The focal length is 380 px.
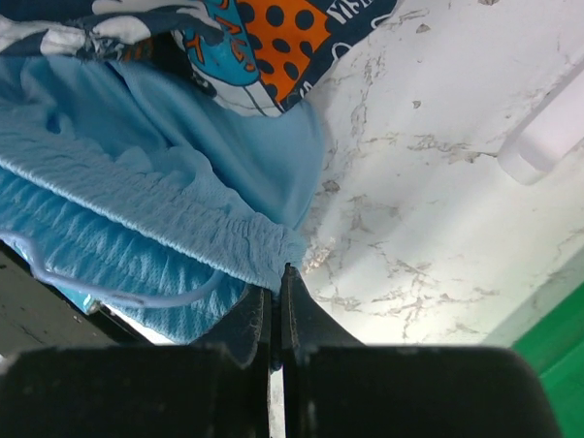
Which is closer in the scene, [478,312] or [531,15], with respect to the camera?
[531,15]

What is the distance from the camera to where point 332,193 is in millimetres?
291

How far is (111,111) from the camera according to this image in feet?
0.664

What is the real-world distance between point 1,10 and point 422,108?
0.238m

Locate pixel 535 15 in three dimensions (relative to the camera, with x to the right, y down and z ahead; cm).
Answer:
(15.1, -12.6, 23.8)

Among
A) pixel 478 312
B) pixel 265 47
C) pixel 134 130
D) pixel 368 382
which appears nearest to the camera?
pixel 368 382

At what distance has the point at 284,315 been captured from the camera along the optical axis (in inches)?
3.82

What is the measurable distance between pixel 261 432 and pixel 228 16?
0.727 ft

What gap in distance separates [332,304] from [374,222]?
3.07 inches

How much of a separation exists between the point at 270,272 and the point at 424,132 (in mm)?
185

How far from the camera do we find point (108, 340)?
0.374 meters

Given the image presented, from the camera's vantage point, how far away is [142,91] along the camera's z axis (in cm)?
20.6

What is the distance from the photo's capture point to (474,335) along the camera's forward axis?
0.293 metres

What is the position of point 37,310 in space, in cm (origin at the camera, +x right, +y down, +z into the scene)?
(-26.4, 9.5, 38.3)

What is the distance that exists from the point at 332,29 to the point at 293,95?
54mm

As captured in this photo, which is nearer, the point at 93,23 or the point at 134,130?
the point at 93,23

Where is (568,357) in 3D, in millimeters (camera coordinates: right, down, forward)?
(162, 81, 222)

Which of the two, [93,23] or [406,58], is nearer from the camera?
[93,23]

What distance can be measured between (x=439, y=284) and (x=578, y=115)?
0.459ft

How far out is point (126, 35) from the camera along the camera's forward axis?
6.85 inches

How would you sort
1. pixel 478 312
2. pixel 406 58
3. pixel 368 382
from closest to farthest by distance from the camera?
pixel 368 382 → pixel 406 58 → pixel 478 312

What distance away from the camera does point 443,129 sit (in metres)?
0.263

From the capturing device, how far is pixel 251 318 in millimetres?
93
